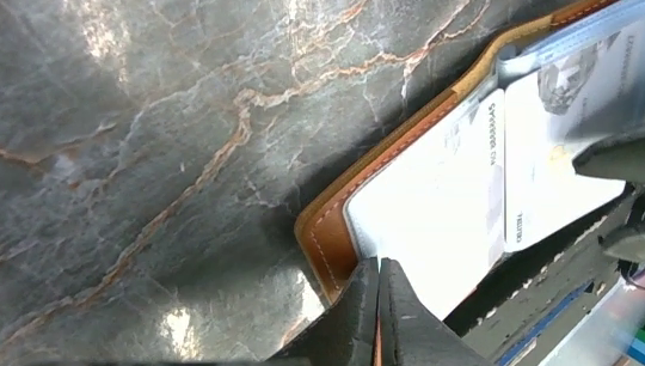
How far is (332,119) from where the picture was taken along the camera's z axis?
123mm

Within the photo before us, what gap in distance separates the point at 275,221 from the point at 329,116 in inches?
1.10

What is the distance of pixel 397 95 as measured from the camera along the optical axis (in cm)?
13.4

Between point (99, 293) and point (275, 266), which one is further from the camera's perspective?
point (275, 266)

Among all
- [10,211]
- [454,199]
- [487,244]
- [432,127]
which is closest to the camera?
[10,211]

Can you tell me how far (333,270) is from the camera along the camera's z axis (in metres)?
0.139

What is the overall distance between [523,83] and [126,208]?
11.3cm

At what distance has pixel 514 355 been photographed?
11.86 inches

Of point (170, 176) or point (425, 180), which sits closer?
point (170, 176)

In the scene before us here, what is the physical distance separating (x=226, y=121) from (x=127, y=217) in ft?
0.084

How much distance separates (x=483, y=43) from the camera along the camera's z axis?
0.487 ft

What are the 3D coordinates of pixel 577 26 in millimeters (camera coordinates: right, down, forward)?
(76, -47, 148)

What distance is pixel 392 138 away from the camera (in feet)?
0.447

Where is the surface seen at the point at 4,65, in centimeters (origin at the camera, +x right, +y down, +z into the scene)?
(-4.4, -1.6, 7.8)

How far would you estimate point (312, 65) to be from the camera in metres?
0.113

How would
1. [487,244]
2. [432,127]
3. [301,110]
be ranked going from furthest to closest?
[487,244]
[432,127]
[301,110]

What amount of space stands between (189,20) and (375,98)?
0.171ft

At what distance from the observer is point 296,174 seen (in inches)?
4.85

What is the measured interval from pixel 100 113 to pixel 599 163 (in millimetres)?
152

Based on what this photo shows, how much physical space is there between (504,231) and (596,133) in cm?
5.0

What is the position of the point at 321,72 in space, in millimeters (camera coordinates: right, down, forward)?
(0, -24, 115)

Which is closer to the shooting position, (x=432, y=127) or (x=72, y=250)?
(x=72, y=250)

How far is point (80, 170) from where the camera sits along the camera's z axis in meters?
0.091
